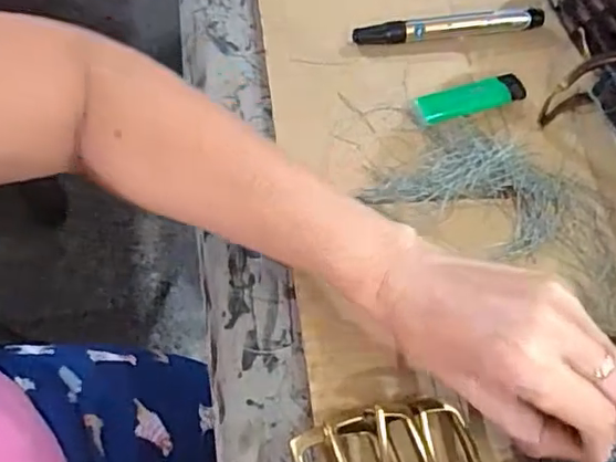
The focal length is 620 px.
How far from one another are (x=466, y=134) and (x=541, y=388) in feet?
0.711

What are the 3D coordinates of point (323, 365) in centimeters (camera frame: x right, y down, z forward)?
(0.9, 7.4, 34.2)

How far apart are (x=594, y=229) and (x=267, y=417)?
0.785 ft

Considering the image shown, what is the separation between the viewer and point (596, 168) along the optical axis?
42.3cm

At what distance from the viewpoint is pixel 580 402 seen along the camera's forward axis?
0.261 metres

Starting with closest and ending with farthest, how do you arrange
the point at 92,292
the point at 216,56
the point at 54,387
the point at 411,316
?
the point at 411,316 < the point at 54,387 < the point at 216,56 < the point at 92,292

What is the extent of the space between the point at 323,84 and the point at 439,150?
0.097m

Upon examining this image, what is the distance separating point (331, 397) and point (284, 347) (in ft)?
0.127

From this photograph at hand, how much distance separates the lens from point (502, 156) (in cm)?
40.9

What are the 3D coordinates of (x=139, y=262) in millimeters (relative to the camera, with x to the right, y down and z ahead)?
(-344, 65, 1276)

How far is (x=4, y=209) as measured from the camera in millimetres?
1284

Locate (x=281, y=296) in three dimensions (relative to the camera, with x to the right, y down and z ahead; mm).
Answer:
(-16, 39, 367)

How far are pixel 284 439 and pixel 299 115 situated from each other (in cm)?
21.7

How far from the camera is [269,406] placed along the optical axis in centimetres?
33.5

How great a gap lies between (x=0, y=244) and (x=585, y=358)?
4.063ft

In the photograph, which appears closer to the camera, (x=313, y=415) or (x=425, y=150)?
(x=313, y=415)

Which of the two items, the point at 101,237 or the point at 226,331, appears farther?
the point at 101,237

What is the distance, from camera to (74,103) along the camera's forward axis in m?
0.318

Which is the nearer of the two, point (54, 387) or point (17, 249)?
point (54, 387)

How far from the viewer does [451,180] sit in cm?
40.5

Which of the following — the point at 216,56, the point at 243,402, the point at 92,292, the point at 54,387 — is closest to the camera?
the point at 243,402

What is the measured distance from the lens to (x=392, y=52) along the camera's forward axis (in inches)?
18.22

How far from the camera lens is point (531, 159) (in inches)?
16.33
